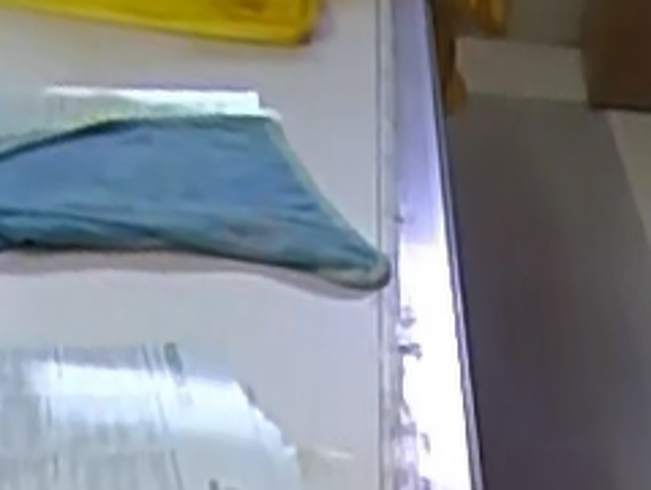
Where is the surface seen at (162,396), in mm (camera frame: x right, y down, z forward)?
(-90, 83, 842)

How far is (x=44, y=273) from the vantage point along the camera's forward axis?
971 millimetres

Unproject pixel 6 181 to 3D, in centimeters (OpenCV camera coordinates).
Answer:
(-21.6, -4.4, 103.2)

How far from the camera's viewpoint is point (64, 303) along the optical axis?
0.974 m

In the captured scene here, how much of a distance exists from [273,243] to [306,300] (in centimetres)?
5.5

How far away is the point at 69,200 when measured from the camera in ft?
3.325

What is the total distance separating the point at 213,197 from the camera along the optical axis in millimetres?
1066

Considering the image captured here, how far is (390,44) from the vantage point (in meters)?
1.361

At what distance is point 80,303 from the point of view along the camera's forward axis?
38.46 inches

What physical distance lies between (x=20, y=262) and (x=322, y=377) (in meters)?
0.209

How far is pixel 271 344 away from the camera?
0.953 metres

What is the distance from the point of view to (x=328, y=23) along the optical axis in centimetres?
139.5

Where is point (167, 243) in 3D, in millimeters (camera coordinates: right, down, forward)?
(-104, -1, 1010)

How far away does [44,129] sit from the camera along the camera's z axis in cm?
114.1
